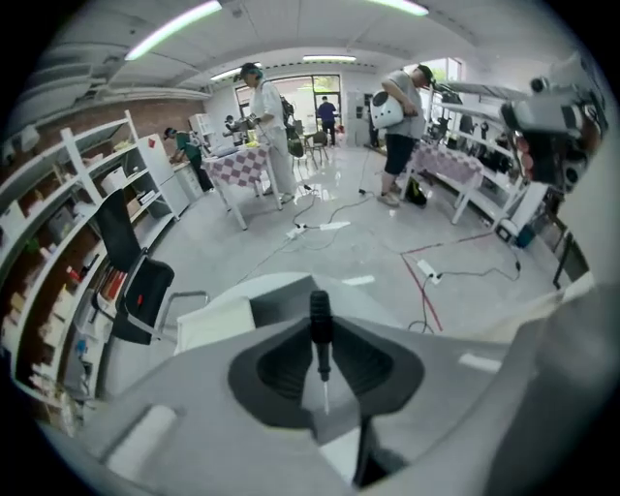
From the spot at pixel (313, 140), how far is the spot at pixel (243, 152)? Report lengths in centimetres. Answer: 258 centimetres
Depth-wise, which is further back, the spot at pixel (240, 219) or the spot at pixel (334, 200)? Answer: the spot at pixel (334, 200)
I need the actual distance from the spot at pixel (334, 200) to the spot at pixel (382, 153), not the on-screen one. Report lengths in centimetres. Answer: 334 centimetres
